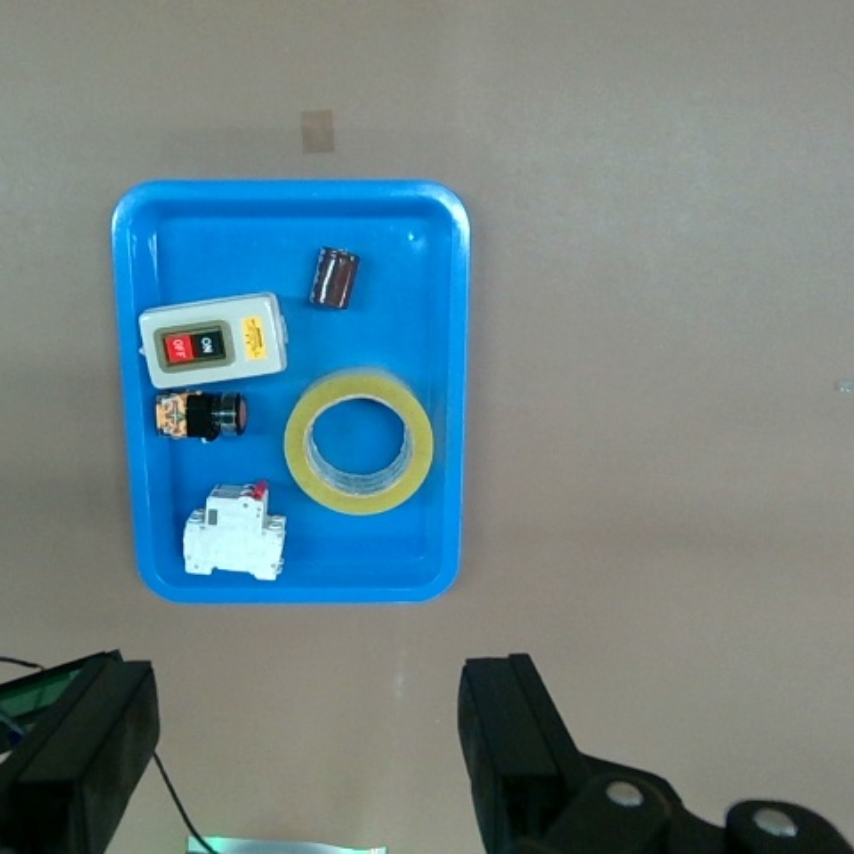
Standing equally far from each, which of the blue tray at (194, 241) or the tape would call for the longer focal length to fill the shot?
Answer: the tape
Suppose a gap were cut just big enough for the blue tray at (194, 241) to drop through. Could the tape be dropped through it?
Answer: yes
